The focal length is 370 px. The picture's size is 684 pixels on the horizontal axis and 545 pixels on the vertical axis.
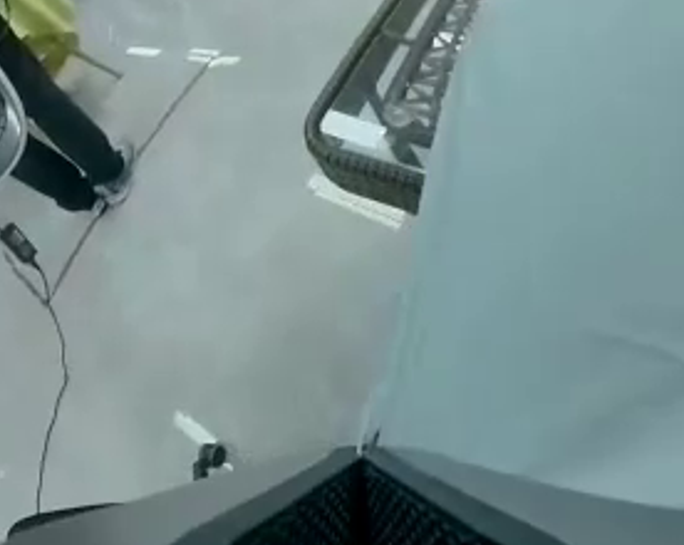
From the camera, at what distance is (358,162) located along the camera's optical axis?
30.7 cm

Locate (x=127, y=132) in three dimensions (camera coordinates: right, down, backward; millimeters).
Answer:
(-933, -601, -1448)

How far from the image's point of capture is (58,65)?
1.346m

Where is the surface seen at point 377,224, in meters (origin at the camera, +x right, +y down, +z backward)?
(0.099, -0.135, -1.032)

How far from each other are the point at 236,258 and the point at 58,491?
1073mm

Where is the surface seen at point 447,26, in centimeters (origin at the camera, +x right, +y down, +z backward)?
(10.9, -26.1, -34.1)

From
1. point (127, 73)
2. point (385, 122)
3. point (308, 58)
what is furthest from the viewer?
point (127, 73)

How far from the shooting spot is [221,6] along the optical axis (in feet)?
5.237

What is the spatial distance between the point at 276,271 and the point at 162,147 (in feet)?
2.503

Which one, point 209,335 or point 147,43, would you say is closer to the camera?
point 209,335

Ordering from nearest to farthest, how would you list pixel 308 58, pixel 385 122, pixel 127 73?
1. pixel 385 122
2. pixel 308 58
3. pixel 127 73

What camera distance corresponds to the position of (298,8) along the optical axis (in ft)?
4.676

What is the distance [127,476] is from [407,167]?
1238mm

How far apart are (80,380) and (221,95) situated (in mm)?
1176

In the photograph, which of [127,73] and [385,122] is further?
[127,73]

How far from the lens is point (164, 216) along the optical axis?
4.060ft

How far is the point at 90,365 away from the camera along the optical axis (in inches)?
45.17

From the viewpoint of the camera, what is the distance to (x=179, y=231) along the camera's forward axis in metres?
1.201

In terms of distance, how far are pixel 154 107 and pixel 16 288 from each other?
1.012m

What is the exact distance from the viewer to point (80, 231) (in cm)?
134.5

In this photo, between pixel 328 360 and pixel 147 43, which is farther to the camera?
pixel 147 43

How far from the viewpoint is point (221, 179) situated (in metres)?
1.218

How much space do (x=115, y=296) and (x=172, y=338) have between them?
0.311 metres
